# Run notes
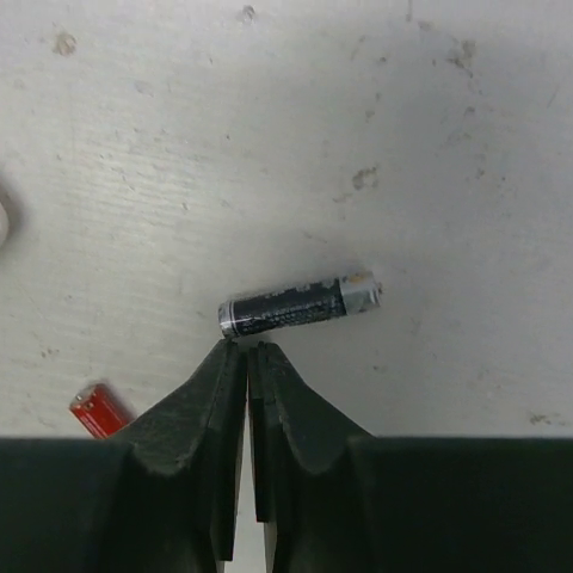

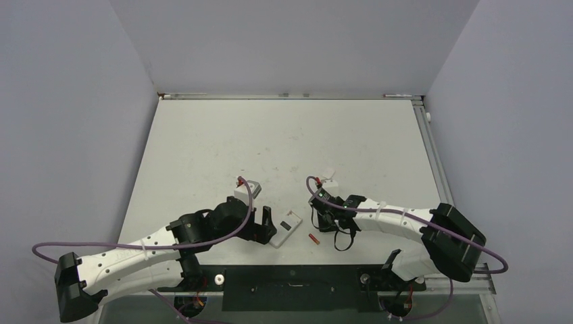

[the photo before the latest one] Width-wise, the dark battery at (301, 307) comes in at 0.4 inches.
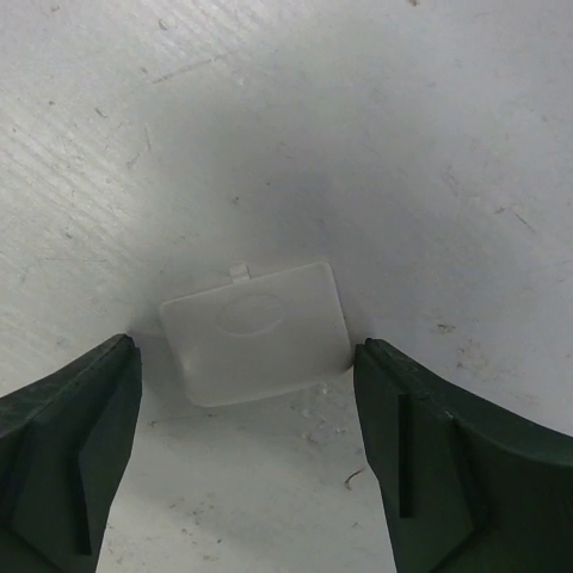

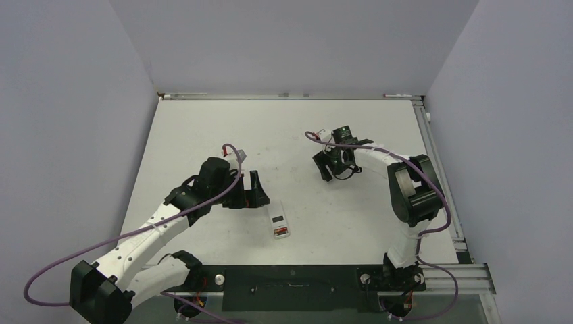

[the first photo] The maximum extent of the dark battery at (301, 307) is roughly 1.7 inches.
